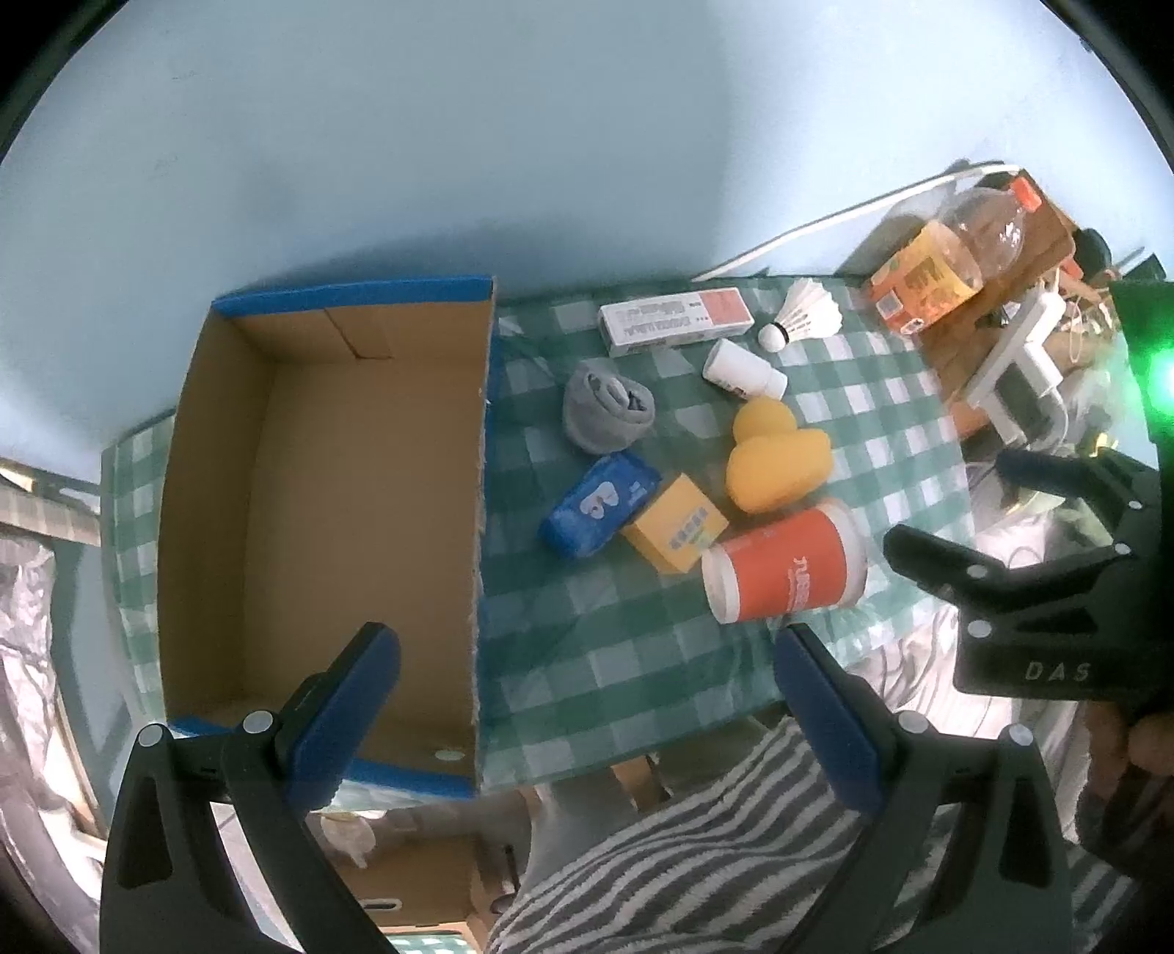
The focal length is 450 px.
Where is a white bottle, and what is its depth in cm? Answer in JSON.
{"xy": [735, 369], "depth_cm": 35.0}
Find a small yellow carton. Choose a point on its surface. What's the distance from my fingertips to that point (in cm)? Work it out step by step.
Where the fingertips would meet: at (584, 605), depth ≈ 13.1 cm
Small yellow carton: at (679, 525), depth ≈ 29.8 cm
Forward = object depth - fingertip depth = 29.8 - 13.1 = 16.7 cm
Right of the fingertips ≈ 6.3 cm
Down from the fingertips ≈ -1.0 cm
Total distance = sqrt(forward^2 + right^2 + down^2) = sqrt(16.7^2 + 6.3^2 + (-1.0)^2) = 17.9 cm
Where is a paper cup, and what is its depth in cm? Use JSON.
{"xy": [805, 561], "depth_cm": 28.6}
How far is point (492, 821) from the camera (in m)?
0.818
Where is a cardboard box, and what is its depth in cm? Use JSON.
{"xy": [323, 485], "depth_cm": 31.7}
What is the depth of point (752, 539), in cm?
30.2
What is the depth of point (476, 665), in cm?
20.6
